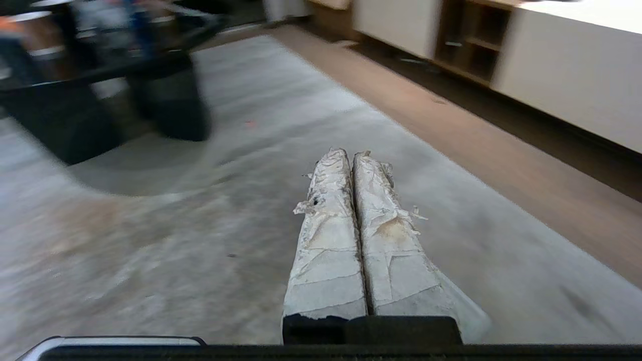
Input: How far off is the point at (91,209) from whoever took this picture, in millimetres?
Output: 1038 mm.
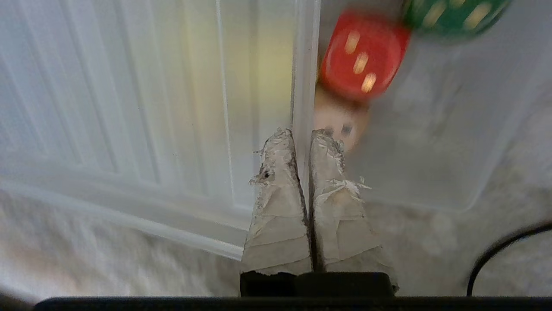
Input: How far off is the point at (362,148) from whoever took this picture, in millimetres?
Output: 274 mm.
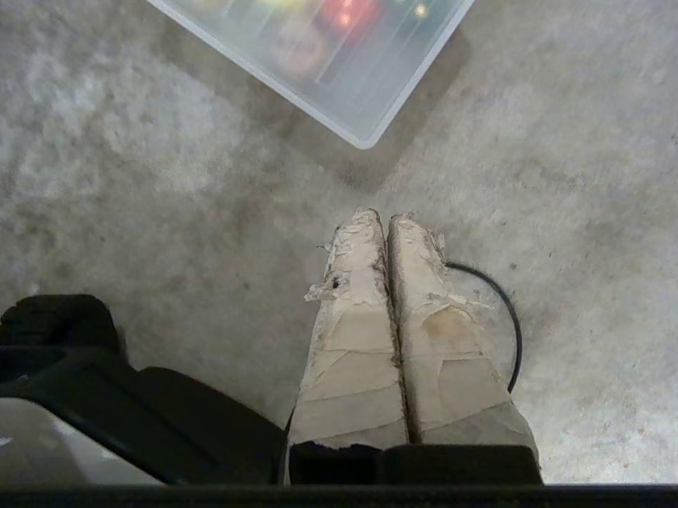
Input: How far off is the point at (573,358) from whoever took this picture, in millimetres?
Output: 508 mm.
